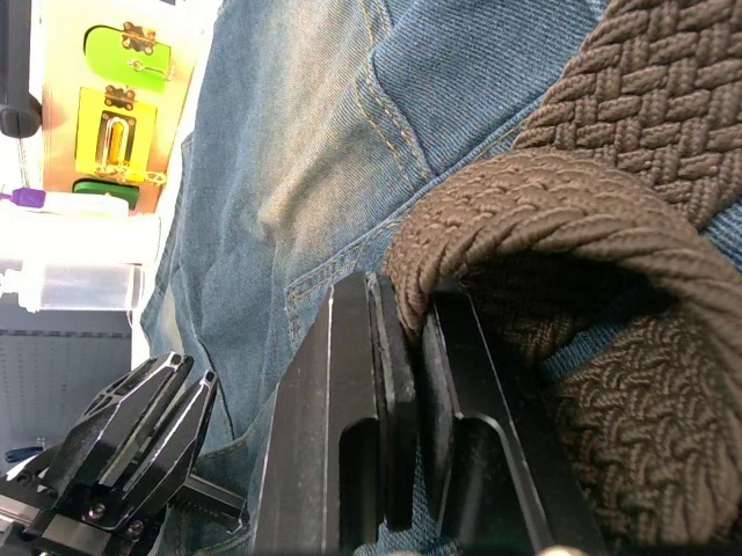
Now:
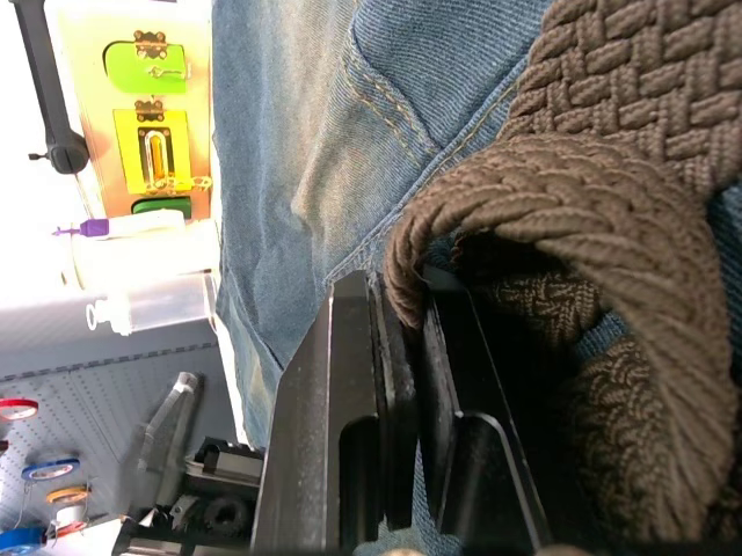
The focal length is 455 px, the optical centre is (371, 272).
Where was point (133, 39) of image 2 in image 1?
[122, 29]
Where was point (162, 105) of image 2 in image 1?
[134, 96]
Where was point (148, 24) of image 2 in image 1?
[141, 19]
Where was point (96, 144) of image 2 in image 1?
[53, 115]
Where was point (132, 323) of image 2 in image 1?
[43, 301]
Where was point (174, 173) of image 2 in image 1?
[129, 162]
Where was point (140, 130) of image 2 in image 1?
[105, 113]
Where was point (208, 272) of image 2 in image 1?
[138, 266]
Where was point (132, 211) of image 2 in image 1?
[73, 188]
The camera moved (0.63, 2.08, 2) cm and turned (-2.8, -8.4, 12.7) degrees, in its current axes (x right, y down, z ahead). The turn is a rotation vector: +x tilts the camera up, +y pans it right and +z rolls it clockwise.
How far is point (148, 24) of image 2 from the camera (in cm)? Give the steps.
Same point in image 1: (141, 19)
Lens distortion: small
With the camera's turn undone = (141, 19) rotated by (2.8, 8.4, -12.7) degrees = (166, 56)
Disparity in y = 56 - 24 = 32 px
Pixels from centre = 56 - 272 = -216 px
Depth = (focal length * move down - pixels from centre * move ahead) / disparity = (455 * 2.08 - (-216) * 2) / 32 = (946.4 - (-432)) / 32 = 1378.4 / 32 = 43.1 cm
